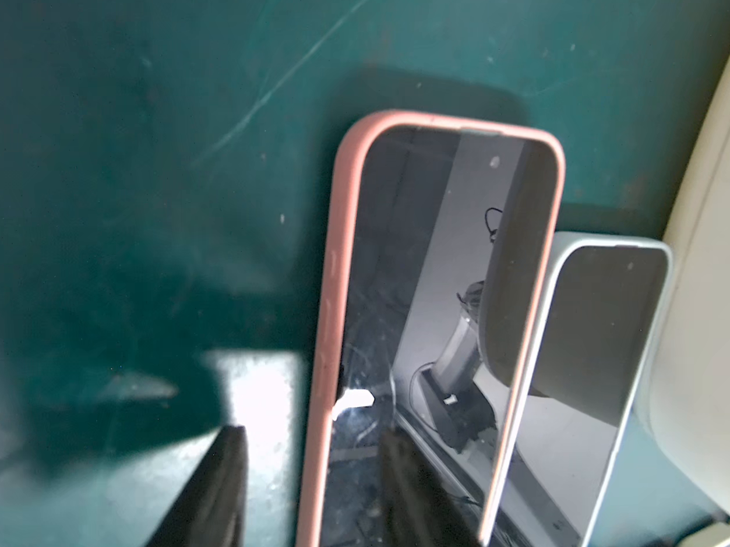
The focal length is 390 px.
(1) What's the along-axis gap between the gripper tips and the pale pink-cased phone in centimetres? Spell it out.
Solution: Three centimetres.
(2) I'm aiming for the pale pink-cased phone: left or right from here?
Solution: Right.
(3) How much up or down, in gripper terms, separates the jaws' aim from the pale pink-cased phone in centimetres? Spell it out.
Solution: Up: seven centimetres.
